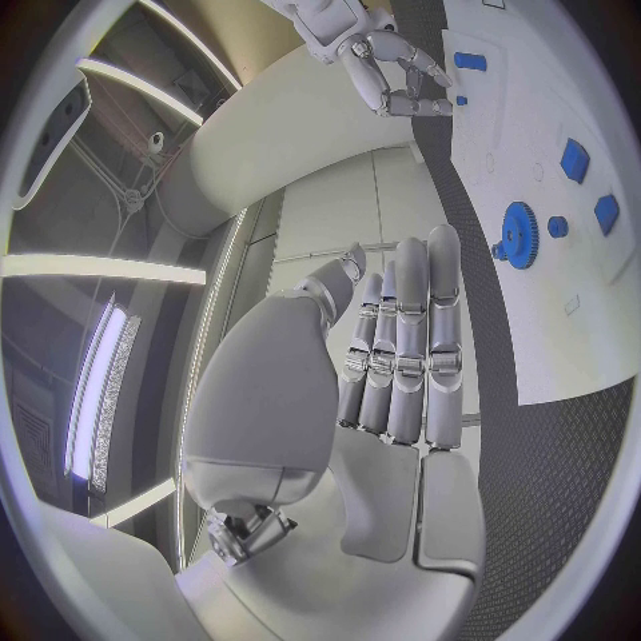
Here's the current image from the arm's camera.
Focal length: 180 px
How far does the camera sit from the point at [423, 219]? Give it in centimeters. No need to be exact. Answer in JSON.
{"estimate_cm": 110}

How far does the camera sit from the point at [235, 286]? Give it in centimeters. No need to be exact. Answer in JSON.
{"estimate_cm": 206}

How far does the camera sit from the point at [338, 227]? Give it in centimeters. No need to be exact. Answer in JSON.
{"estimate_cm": 137}

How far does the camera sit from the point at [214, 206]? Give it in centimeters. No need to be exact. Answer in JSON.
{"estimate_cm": 143}

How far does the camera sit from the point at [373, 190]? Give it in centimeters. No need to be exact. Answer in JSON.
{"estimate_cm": 133}

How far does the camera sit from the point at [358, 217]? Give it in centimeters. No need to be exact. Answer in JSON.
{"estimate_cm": 132}

